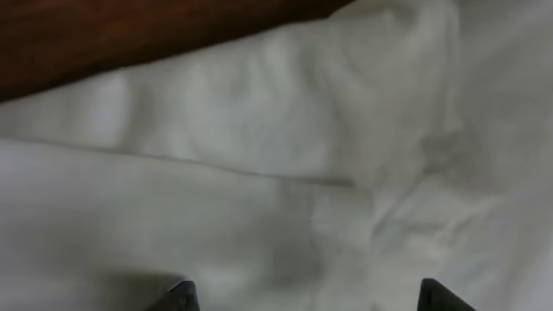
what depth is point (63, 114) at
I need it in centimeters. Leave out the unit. 10.8
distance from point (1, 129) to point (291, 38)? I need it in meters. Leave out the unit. 0.083
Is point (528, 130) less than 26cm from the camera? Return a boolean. true
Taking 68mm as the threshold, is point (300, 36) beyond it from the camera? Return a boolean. true
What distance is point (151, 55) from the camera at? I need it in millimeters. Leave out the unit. 117
